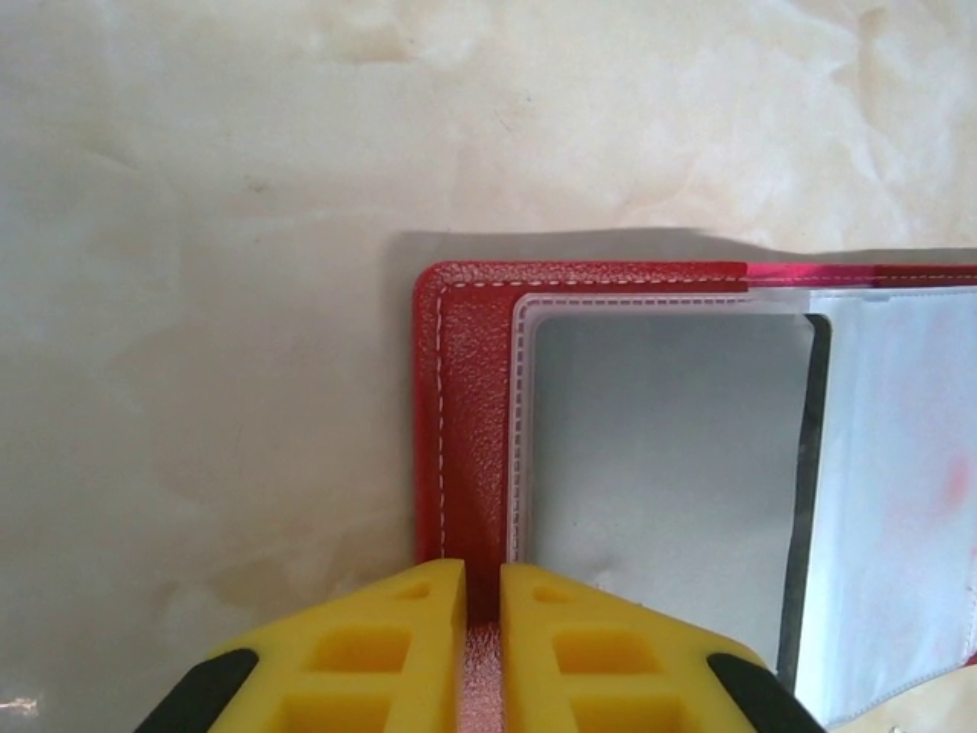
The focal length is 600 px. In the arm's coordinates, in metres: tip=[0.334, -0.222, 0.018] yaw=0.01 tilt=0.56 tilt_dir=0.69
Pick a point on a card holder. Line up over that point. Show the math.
Card holder: at (466, 414)
Where the gripper would land: (483, 590)
Error right in the picture ≈ -0.003 m
Error up in the picture ≈ 0.028 m
Picture right, in the arm's axes = (cos(yaw), sin(yaw)) = (cos(0.01), sin(0.01)) = (1.000, 0.010)
Picture up, in the arm's axes = (-sin(yaw), cos(yaw)) = (-0.010, 1.000)
Move = error right * picture right + error up * picture up = -0.003 * (1.000, 0.010) + 0.028 * (-0.010, 1.000) = (-0.003, 0.028) m
New position = tip + move = (0.334, -0.222) + (-0.003, 0.028) = (0.331, -0.194) m
Length of the move = sqrt((-0.003)^2 + 0.028^2) = 0.028 m
Lined up to begin with (within 0.02 m)? 0.028 >= 0.02, so no
